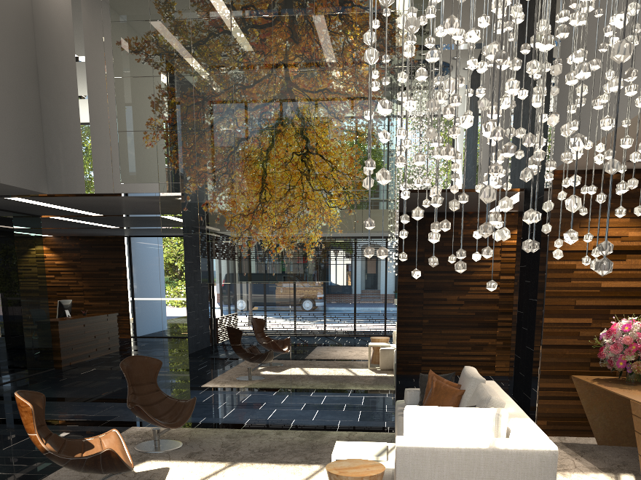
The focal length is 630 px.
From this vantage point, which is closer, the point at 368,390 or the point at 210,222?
the point at 210,222

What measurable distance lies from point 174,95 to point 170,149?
0.57 meters

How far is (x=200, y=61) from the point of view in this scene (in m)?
7.66

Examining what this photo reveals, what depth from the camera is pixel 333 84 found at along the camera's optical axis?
295 inches

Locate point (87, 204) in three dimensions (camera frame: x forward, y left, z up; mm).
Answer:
(10043, 3528, 496)

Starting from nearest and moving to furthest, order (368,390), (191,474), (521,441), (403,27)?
(403,27) < (521,441) < (191,474) < (368,390)

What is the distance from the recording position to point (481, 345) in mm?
10881

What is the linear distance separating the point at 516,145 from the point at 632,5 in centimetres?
655

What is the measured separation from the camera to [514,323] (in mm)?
8145

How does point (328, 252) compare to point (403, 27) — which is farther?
point (328, 252)

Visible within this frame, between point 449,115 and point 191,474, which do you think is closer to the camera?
point 449,115

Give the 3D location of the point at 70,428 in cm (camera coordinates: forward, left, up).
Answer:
(705, 292, -215)

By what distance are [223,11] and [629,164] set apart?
14.9 feet

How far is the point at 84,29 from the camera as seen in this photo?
28.9 feet

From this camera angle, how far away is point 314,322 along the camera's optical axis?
8290mm

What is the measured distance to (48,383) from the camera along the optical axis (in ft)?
33.3

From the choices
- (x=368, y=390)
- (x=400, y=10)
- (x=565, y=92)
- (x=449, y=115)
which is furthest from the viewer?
(x=368, y=390)

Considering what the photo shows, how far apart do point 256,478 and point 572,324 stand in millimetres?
3722

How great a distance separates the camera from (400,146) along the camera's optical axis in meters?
2.19

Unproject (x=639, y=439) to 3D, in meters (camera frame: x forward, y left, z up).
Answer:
(4.90, -2.63, -1.60)

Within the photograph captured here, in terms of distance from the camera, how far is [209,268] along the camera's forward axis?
754cm

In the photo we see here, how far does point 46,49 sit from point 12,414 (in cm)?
464

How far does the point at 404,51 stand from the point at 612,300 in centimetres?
516
